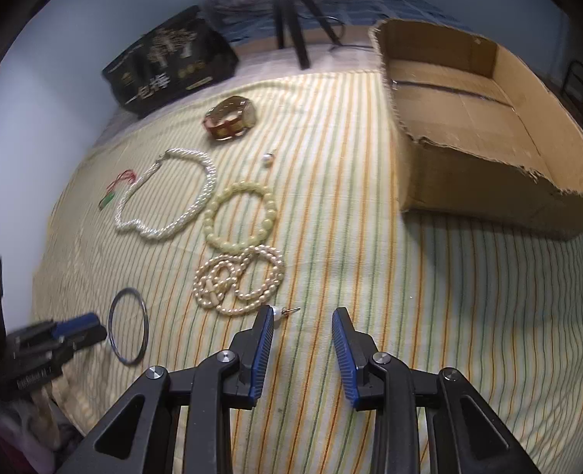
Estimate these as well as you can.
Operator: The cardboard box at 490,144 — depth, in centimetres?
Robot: It's 13.7 centimetres away.
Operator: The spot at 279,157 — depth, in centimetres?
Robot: It's 19.0 centimetres away.
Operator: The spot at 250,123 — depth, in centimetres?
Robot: It's 22.2 centimetres away.
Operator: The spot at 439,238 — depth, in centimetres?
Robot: It's 12.7 centimetres away.
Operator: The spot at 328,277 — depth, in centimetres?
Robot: It's 13.8 centimetres away.
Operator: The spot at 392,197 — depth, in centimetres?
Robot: It's 14.7 centimetres away.
